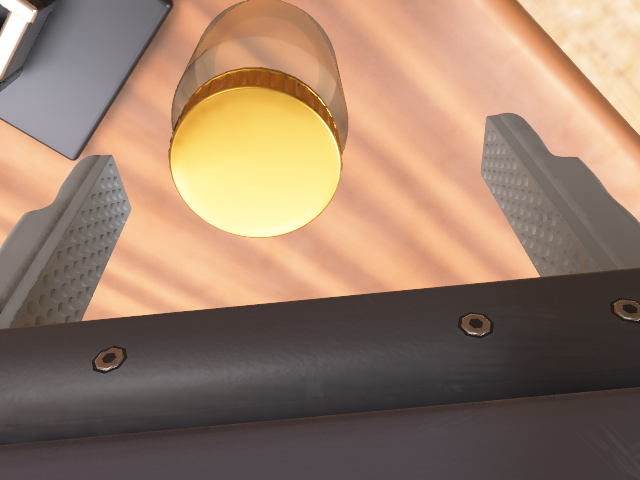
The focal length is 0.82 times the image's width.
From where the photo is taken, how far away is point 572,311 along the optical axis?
0.237ft

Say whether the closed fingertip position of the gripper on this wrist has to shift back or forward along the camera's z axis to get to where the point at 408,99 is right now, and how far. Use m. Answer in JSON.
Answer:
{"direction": "forward", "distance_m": 0.107}

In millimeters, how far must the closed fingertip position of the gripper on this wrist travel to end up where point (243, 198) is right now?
31

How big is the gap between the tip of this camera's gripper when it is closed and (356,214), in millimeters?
150

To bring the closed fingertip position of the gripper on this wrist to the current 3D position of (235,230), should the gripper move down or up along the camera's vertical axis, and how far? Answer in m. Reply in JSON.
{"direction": "down", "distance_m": 0.020}

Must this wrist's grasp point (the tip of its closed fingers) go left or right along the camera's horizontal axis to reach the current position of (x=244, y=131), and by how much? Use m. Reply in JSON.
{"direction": "left", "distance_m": 0.018}

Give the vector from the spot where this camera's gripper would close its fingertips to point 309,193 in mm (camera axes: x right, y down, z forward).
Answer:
(2, 7, 21)

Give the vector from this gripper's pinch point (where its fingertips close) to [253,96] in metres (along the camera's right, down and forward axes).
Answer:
(-0.015, -0.021, 0.000)

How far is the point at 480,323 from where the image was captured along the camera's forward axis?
7.1 centimetres

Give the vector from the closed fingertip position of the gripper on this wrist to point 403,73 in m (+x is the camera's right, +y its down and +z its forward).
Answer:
(0.047, -0.059, 0.099)

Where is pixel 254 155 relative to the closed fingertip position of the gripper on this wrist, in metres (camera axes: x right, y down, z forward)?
(-0.016, -0.004, 0.012)

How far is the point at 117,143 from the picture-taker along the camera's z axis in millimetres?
277

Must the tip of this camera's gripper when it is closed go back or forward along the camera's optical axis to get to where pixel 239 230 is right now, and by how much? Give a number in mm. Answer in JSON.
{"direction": "forward", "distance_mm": 29}

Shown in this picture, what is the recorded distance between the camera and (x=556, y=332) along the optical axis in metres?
0.069

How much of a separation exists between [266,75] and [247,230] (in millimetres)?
55

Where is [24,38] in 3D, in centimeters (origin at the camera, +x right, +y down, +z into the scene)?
(-12.1, -8.3, 21.6)

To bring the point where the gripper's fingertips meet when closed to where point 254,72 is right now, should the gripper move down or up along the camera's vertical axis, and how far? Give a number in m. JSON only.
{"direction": "up", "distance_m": 0.030}

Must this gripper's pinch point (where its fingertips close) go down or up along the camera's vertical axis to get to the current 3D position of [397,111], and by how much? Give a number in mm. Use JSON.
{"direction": "up", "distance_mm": 43}

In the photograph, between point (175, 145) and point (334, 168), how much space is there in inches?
2.07

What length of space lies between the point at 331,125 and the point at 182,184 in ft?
0.177
